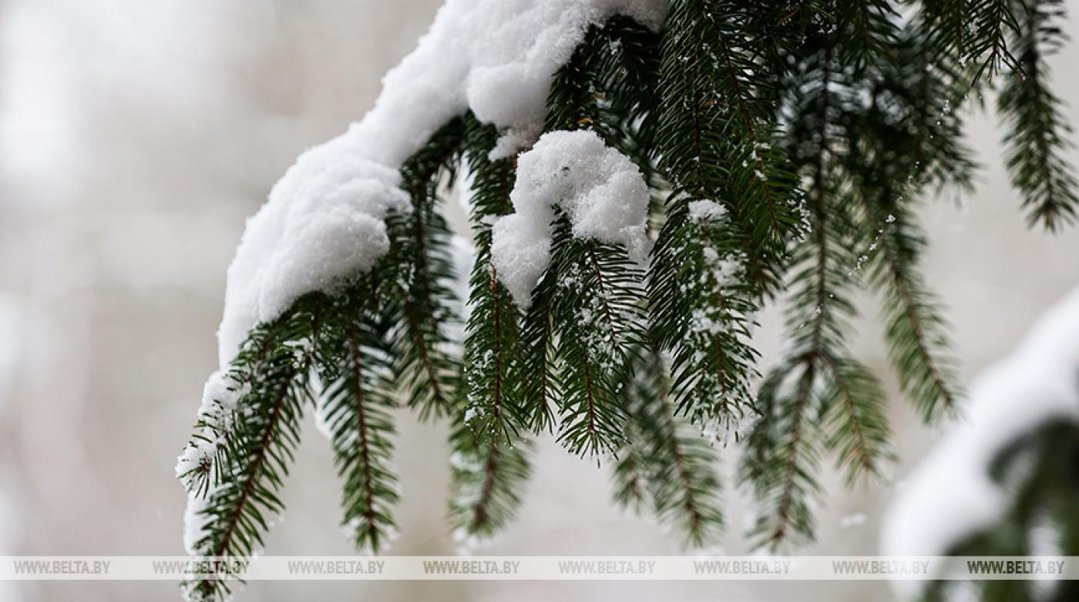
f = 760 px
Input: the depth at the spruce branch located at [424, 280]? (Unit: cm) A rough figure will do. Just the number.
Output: 29
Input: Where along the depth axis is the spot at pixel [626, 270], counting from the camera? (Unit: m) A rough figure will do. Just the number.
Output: 0.22
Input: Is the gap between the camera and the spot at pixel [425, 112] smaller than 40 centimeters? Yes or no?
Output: Yes
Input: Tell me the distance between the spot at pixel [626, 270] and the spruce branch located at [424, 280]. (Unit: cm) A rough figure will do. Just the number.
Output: 10
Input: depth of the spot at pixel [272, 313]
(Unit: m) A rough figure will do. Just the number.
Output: 0.27
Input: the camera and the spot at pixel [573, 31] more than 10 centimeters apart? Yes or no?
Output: Yes
